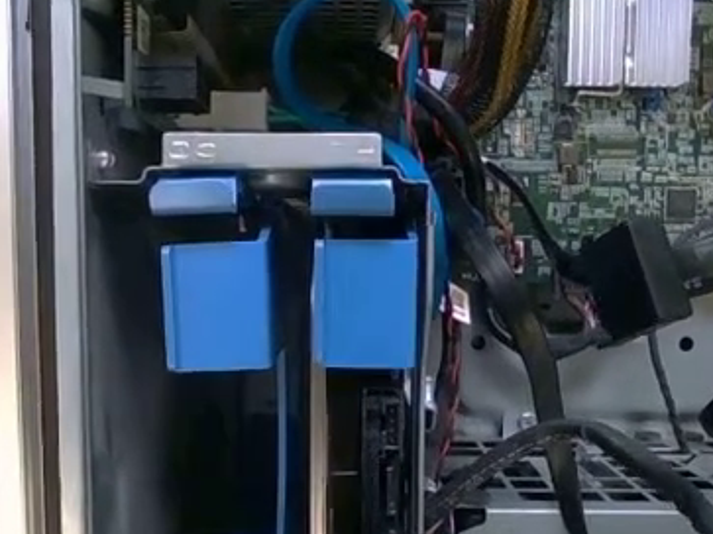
What's the camera depth reading for the grey perforated bracket at (680, 517)? Measure in meters. Number only.
0.215

What's the camera depth reading for point (391, 493)? Measure in meters. Number only.
0.163

What's the camera depth reading for the disk at (356, 458)? Measure in meters. Number only.
0.163

What's the camera depth reading for point (674, 38)? Measure in meters. Number only.
0.285

